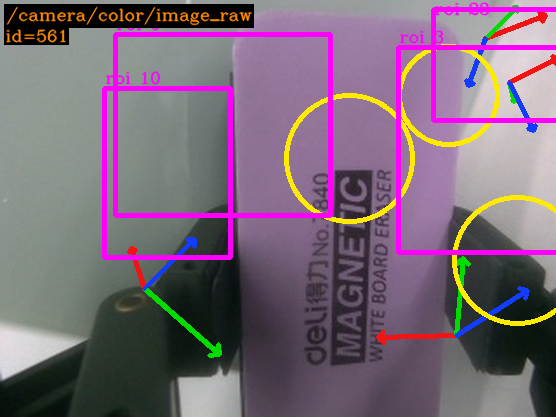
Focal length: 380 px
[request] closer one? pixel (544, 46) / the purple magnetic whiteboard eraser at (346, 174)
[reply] purple magnetic whiteboard eraser at (346, 174)
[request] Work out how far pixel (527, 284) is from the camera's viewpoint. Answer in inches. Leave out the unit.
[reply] 2.5
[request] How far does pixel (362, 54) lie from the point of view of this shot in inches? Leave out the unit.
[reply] 2.9
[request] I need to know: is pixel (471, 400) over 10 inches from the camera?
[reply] no
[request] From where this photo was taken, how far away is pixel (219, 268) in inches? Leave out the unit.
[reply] 2.9
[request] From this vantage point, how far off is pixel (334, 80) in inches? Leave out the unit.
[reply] 2.9
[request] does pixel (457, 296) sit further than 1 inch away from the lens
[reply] yes
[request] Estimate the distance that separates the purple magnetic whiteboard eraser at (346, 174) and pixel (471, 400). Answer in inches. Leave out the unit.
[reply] 4.4
